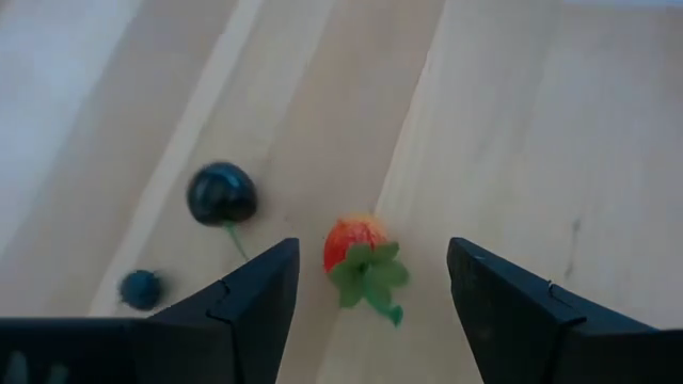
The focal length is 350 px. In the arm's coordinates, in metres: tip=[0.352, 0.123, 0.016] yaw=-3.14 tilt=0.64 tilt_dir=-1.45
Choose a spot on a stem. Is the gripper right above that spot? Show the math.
Stem: pixel (236, 240)
Spot straight below the gripper: (376, 257)
Gap right in the image ≈ -0.052 m
Gap up in the image ≈ 0.008 m
Image right, in the arm's axes = (cos(yaw), sin(yaw)) = (cos(-3.14), sin(-3.14)) = (-1.000, -0.002)
Image up, in the arm's axes = (-sin(yaw), cos(yaw)) = (0.002, -1.000)
Move = gap right · image right + gap up · image up = -0.052 · (-1.000, -0.002) + 0.008 · (0.002, -1.000) = (0.052, -0.008) m
New position = tip + move = (0.352, 0.123) + (0.052, -0.008) = (0.404, 0.115) m
Distance to move = √(0.052² + (-0.008)²) = 0.053 m
Lined up (within 0.02 m)? 0.053 ≥ 0.02, so no
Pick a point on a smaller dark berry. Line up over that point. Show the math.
Smaller dark berry: pixel (140, 288)
Spot straight below the gripper: (376, 257)
Gap right in the image ≈ -0.084 m
Gap up in the image ≈ -0.010 m
Image right, in the arm's axes = (cos(yaw), sin(yaw)) = (cos(-3.14), sin(-3.14)) = (-1.000, -0.002)
Image up, in the arm's axes = (-sin(yaw), cos(yaw)) = (0.002, -1.000)
Move = gap right · image right + gap up · image up = -0.084 · (-1.000, -0.002) + (-0.010) · (0.002, -1.000) = (0.084, 0.010) m
New position = tip + move = (0.352, 0.123) + (0.084, 0.010) = (0.436, 0.133) m
Distance to move = √(0.084² + 0.010²) = 0.085 m
Lined up before moving (within 0.02 m)? 0.085 ≥ 0.02, so no
